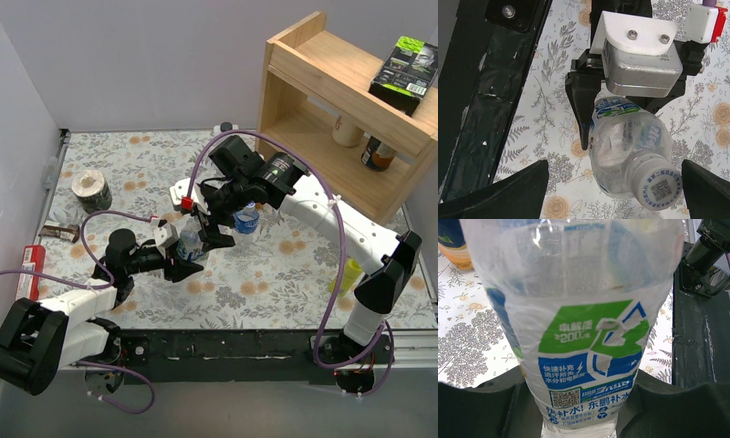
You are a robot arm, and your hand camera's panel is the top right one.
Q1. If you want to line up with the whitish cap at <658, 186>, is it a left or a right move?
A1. right

